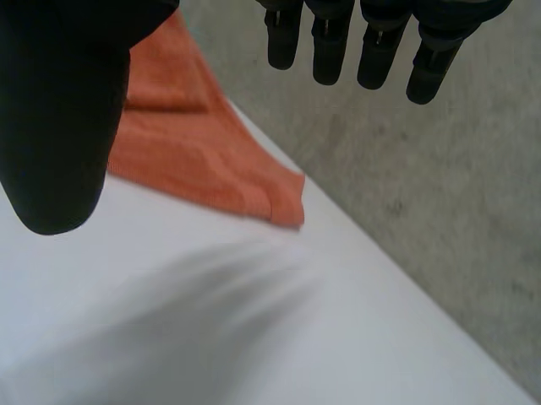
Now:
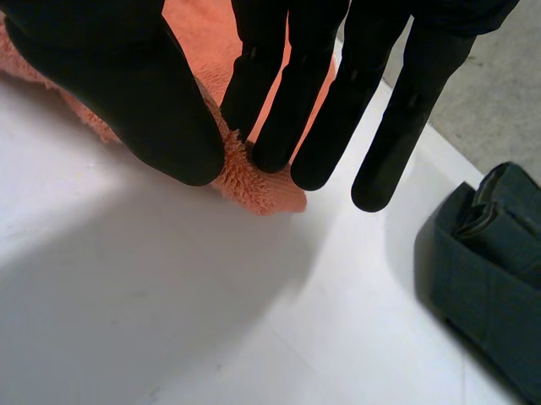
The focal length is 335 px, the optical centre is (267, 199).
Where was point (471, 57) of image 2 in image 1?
[519, 285]
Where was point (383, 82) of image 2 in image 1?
[423, 293]
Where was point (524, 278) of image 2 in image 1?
out of view
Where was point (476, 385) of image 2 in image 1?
out of view
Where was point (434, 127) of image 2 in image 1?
[484, 351]
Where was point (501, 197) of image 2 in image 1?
out of view
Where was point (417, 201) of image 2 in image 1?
out of view
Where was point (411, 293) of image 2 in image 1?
out of view
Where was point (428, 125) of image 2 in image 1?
[478, 348]
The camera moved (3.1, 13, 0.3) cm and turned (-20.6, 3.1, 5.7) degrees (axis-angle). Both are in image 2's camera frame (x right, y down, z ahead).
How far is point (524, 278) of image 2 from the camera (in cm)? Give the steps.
Match in image 1: out of view, so can't triangulate
Depth by eye ≈ 21.7 cm
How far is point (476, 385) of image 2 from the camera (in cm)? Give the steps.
Match in image 1: out of view, so can't triangulate
Depth by eye ≈ 19.6 cm
